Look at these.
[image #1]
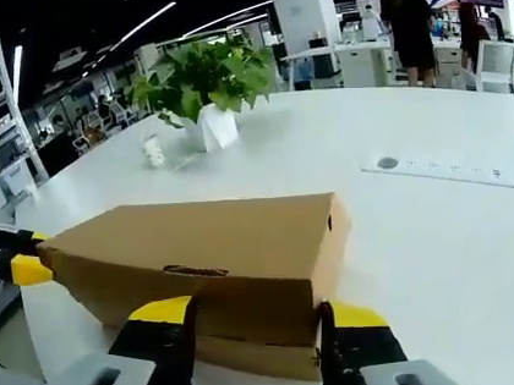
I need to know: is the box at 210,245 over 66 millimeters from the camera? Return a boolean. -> true
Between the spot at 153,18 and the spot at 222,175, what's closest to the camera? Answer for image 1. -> the spot at 222,175
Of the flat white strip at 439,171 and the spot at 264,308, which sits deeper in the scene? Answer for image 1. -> the flat white strip at 439,171
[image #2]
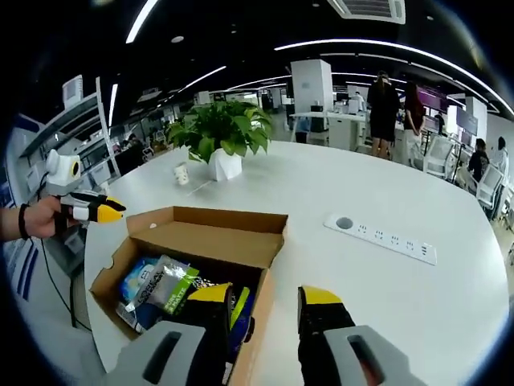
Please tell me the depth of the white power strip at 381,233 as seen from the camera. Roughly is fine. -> 309 millimeters
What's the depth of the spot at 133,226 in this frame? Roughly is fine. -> 275 millimeters
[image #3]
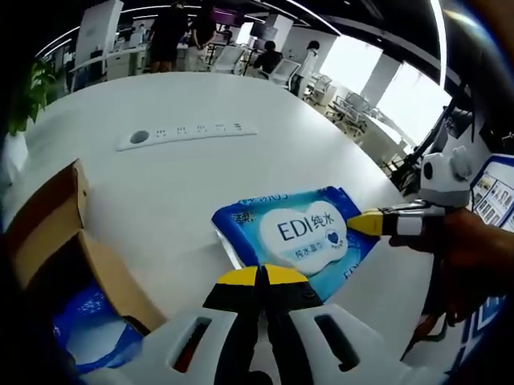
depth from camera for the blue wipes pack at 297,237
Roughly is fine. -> 150 millimeters
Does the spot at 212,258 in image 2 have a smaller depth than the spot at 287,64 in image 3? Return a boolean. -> true
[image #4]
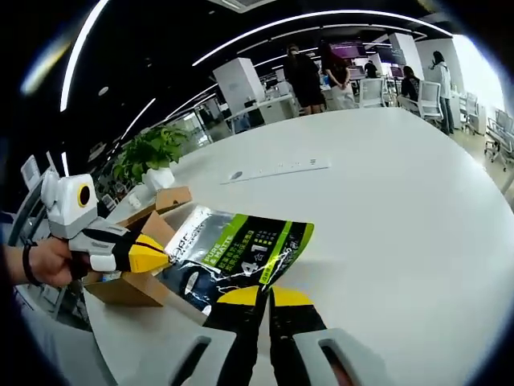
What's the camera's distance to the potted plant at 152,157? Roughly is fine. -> 563 millimeters
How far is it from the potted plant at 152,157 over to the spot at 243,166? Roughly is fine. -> 396 millimeters
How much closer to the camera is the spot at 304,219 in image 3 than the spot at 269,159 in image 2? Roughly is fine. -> 587 millimeters
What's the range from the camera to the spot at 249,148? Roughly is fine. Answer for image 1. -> 638 millimeters
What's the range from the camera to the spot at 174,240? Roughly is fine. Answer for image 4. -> 181 millimeters
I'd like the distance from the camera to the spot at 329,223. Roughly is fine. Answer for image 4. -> 224 millimeters
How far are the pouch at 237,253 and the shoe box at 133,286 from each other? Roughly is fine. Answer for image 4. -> 172 millimeters
